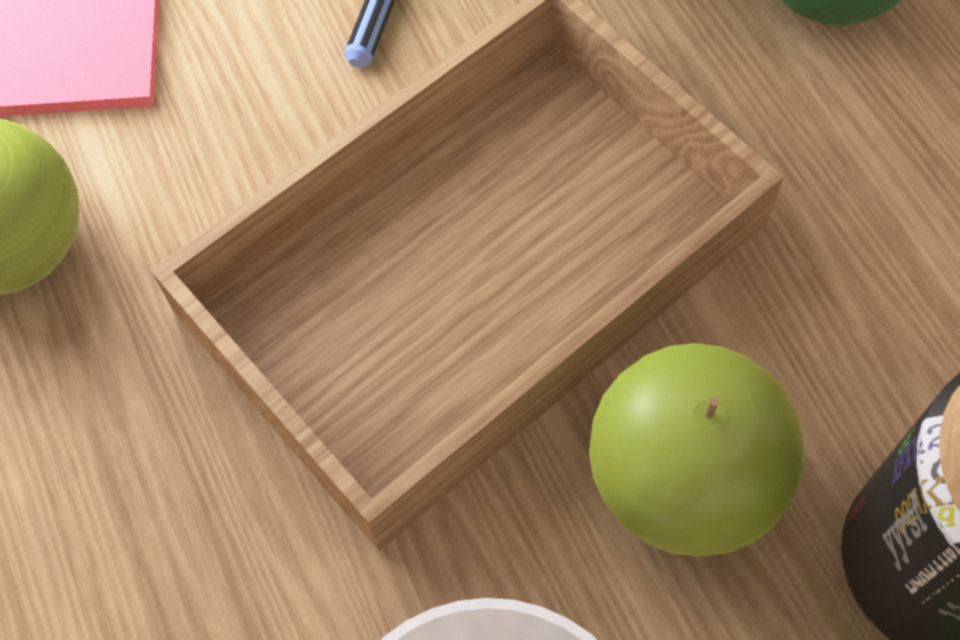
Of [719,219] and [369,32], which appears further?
[369,32]

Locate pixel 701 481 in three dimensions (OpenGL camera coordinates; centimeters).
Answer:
(6.3, -4.6, -36.7)

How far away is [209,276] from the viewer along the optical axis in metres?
0.44

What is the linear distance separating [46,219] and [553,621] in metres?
0.21

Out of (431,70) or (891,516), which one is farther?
(431,70)

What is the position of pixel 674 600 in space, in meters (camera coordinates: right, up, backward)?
(0.062, -0.089, -0.408)

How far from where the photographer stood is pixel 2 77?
493 millimetres

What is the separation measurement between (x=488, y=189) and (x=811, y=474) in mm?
153

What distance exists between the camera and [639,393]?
380 millimetres

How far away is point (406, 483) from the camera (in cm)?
39.2

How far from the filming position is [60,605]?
0.41 meters

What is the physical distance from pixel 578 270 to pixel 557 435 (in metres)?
0.06

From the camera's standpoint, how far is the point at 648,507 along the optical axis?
1.230 feet

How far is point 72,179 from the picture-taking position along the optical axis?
44.5 centimetres

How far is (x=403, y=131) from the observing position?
0.47m

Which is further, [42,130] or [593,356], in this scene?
[42,130]

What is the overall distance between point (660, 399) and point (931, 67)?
0.21 m

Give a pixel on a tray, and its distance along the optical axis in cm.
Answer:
(466, 256), 45.9 cm
